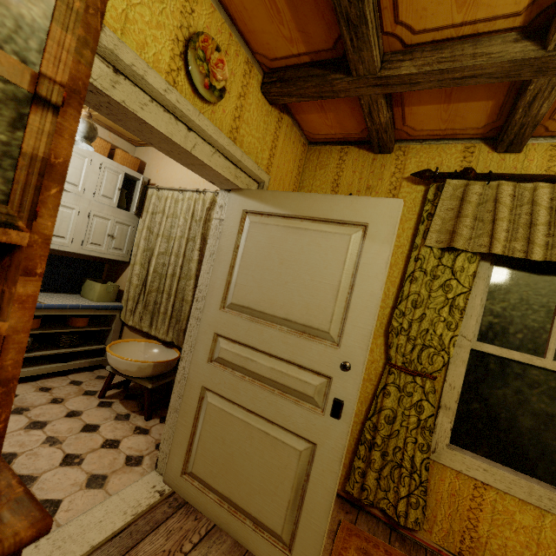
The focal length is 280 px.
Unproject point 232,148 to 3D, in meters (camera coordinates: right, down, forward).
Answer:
(-0.27, -0.77, 1.66)

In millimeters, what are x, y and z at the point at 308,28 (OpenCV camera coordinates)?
(165, -1338, 1489)

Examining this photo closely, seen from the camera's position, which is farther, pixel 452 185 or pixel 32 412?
pixel 32 412

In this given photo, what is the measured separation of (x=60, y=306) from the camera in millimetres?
2861

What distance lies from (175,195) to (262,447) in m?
2.78

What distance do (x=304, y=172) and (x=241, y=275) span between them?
4.57ft

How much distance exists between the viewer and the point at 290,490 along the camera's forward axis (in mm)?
1521

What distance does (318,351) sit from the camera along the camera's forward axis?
1534mm

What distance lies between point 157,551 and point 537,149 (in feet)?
11.1

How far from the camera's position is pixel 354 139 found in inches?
96.2

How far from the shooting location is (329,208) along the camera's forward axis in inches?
62.8

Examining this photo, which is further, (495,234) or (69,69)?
(495,234)

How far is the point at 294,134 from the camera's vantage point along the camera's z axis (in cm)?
240

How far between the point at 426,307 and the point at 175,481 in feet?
6.91

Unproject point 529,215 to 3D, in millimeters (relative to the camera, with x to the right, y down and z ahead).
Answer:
(1564, -392, 1729)

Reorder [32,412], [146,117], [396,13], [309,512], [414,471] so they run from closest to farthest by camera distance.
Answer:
[146,117]
[396,13]
[309,512]
[414,471]
[32,412]

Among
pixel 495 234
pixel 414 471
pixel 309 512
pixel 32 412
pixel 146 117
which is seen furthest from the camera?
pixel 32 412

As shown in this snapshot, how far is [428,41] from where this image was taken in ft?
4.62

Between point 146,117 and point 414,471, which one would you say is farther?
point 414,471

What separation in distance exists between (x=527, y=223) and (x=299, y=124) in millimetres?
1824

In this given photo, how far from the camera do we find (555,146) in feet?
6.06

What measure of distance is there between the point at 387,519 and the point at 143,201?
3.97 m

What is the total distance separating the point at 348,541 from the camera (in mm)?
1814
